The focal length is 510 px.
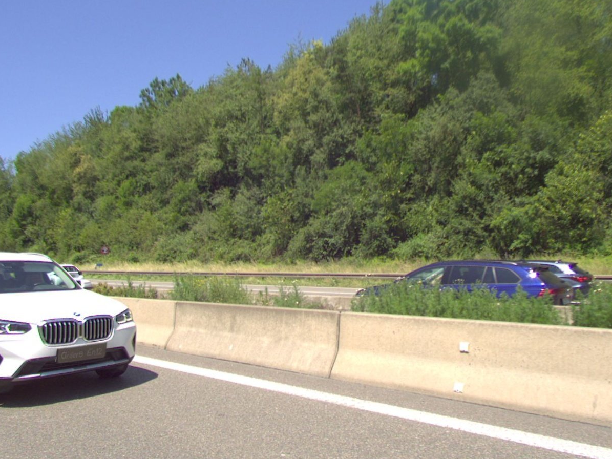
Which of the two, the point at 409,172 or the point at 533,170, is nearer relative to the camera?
the point at 533,170

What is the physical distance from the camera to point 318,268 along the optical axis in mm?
35277

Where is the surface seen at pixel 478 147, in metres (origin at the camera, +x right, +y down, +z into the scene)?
(11.33, -5.19, 34.45)

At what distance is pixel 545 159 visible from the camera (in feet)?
103

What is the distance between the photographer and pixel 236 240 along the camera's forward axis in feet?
157

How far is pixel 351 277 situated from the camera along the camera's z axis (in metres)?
29.0

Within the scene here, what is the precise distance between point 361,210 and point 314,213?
6857mm

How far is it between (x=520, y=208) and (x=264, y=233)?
2560 centimetres

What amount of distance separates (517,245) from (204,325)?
87.2 feet

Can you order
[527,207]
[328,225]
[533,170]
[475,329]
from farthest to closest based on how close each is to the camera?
[328,225] > [533,170] > [527,207] > [475,329]

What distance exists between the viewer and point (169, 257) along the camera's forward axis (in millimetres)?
53174

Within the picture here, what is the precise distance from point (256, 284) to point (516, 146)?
63.4 ft

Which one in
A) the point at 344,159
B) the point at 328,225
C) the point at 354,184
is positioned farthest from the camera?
the point at 344,159

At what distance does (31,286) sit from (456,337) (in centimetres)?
639

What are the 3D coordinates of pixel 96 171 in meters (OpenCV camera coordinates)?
(-32.20, -8.59, 77.71)

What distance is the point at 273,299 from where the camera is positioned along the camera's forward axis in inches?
355

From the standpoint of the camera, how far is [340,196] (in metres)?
39.7

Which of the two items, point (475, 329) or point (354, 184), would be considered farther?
point (354, 184)

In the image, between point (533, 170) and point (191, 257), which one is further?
point (191, 257)

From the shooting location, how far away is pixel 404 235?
39.4m

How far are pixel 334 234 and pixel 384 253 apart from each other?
407cm

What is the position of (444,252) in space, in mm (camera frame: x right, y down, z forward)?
(9242, 1531, 34493)

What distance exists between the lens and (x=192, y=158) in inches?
2441
